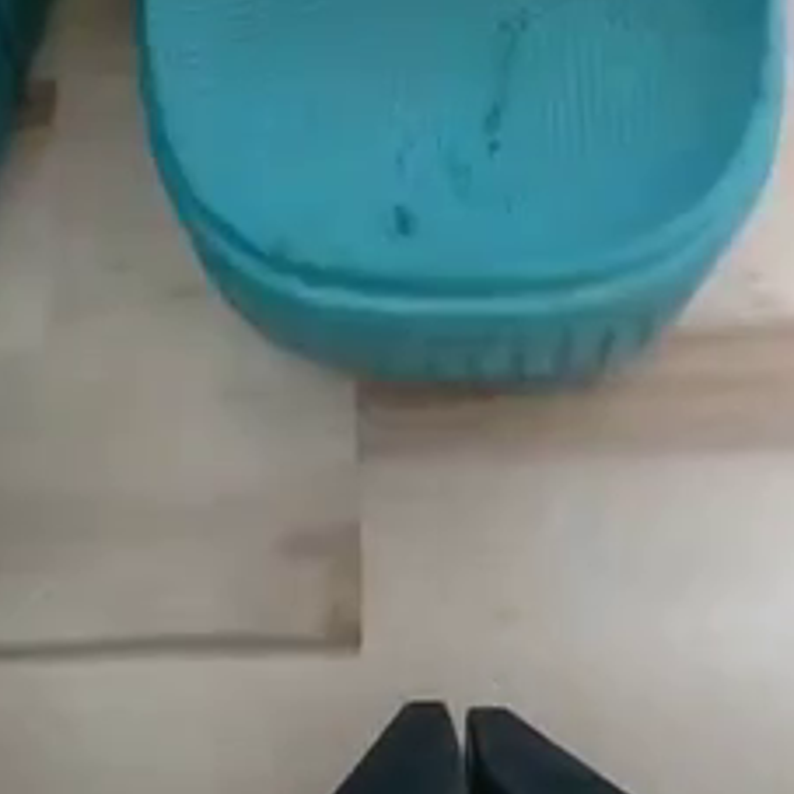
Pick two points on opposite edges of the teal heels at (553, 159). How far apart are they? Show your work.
Physical span ≈ 7.6 cm
Opposite edges: (155, 159), (774, 159)
Span in pixels = 774 - 155 = 619 px
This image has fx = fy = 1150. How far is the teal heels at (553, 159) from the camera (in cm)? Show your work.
Distance from the camera = focal length * physical span / span in pixels = 1150 * 7.6 / 619 = 14.1 cm
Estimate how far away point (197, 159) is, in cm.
13.9
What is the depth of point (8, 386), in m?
0.163
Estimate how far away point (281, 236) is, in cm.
13.7
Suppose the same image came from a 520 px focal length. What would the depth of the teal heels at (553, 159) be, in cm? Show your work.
Distance from the camera = focal length * physical span / span in pixels = 520 * 7.6 / 619 = 6.4 cm
